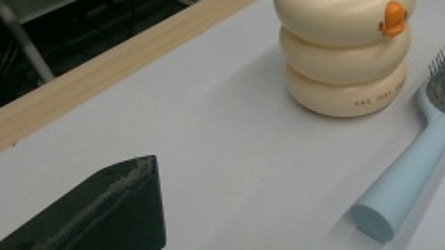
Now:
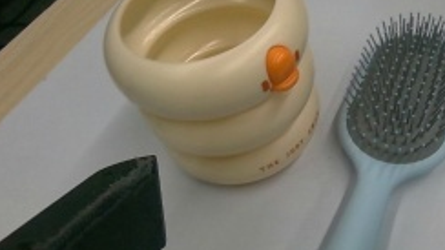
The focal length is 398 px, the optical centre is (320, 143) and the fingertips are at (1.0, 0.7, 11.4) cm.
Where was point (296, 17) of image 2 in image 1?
out of view
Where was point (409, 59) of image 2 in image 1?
out of view
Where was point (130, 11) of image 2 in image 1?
out of view
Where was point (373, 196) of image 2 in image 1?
[438, 135]
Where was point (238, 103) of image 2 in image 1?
[357, 36]
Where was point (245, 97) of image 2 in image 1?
[363, 33]
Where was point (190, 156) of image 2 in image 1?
[304, 78]
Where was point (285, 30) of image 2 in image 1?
out of view
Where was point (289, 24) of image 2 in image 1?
out of view
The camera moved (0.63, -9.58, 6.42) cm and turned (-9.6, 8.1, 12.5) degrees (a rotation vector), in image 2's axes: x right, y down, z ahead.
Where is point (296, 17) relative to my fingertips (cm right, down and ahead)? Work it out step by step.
Match in image 1: out of view, so can't triangulate
Depth by eye: about 19.3 cm
Right of the camera = (x - centre x) * depth / focal length = (296 - 320) * 19.3 / 398 = -1.2 cm
Down from the camera = (y - centre y) * depth / focal length = (17 - 143) * 19.3 / 398 = -6.1 cm
From the fingertips = (right, down, depth) - fingertips = (-1.2, -6.1, 19.3) - (1.0, 0.7, 11.4) = (-2.2, -6.8, 7.9) cm
Is that point where the fingertips would close? no
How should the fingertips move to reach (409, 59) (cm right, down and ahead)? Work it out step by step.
Match in image 1: out of view, so can't triangulate
Depth by eye: about 25.3 cm
Right of the camera = (x - centre x) * depth / focal length = (409 - 320) * 25.3 / 398 = 5.7 cm
Down from the camera = (y - centre y) * depth / focal length = (59 - 143) * 25.3 / 398 = -5.3 cm
From the fingertips = (right, down, depth) - fingertips = (5.7, -5.3, 25.3) - (1.0, 0.7, 11.4) = (4.7, -6.0, 13.9) cm
Is that point where the fingertips would close? no
